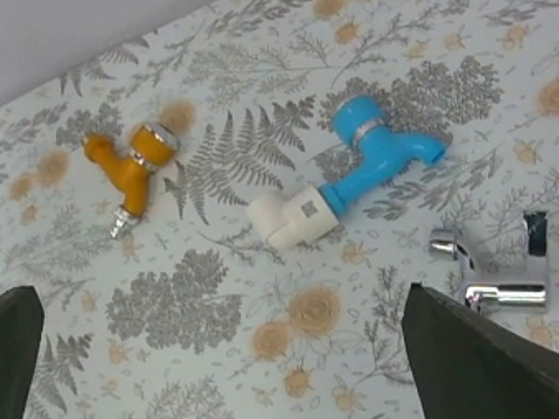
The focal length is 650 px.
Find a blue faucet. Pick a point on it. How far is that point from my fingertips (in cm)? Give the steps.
Where the fingertips would meet: pixel (220, 304), depth ≈ 14.9 cm
Blue faucet: pixel (358, 122), depth ≈ 49.5 cm
Forward = object depth − fingertip depth = 49.5 − 14.9 = 34.6 cm
Right of the fingertips ≈ 10.1 cm
Down from the fingertips ≈ -9.8 cm
Distance = √(forward² + right² + down²) = √(34.6² + 10.1² + (-9.8)²) = 37.4 cm
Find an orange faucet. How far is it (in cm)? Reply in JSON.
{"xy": [154, 144], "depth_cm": 57.4}
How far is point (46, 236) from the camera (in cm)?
63.6
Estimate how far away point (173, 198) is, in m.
0.586
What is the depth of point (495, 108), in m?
0.487
